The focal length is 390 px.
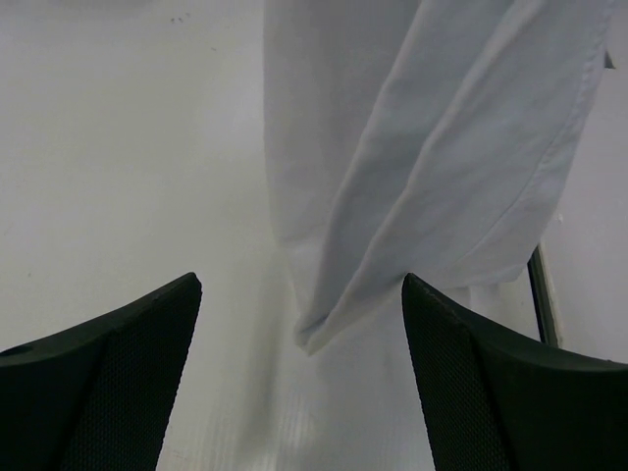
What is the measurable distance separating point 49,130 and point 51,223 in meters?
0.13

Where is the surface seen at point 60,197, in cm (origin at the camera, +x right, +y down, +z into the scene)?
(-25.3, -4.1, 38.0)

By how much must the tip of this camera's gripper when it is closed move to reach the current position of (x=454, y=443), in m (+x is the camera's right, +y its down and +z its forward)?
(0.041, 0.035, -0.054)

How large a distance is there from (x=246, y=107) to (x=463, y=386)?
403 millimetres

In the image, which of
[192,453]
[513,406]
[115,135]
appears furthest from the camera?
[115,135]

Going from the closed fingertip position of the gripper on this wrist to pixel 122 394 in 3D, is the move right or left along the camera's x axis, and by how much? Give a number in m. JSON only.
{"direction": "left", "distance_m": 0.040}

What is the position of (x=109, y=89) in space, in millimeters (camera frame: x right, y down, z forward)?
(-243, -177, 453)

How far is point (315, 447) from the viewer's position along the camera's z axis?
0.27 metres

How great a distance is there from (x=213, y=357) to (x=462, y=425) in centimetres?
24.7

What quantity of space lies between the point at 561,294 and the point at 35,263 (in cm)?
46.0

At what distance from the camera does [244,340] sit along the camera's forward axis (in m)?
0.31

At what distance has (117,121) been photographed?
1.402 ft

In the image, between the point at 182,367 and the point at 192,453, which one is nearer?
the point at 182,367

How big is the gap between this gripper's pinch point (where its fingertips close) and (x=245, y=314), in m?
0.18

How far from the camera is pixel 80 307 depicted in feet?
1.07

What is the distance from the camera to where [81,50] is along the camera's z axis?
48.9cm

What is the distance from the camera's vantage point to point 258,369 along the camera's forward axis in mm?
298

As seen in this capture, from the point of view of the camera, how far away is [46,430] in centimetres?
6.7

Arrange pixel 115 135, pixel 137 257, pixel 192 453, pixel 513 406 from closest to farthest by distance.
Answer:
pixel 513 406, pixel 192 453, pixel 137 257, pixel 115 135

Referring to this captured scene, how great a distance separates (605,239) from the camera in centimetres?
34.0

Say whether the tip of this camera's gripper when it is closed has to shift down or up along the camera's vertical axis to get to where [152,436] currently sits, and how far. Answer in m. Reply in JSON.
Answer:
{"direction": "down", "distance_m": 0.040}

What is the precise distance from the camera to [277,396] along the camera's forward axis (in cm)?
28.9

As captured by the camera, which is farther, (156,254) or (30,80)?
(30,80)

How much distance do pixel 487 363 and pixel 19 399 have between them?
0.274ft

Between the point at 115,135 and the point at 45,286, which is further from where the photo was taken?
the point at 115,135

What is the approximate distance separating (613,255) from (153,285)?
40.2cm

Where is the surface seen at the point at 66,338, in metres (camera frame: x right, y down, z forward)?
(-0.056, 0.022, 0.087)
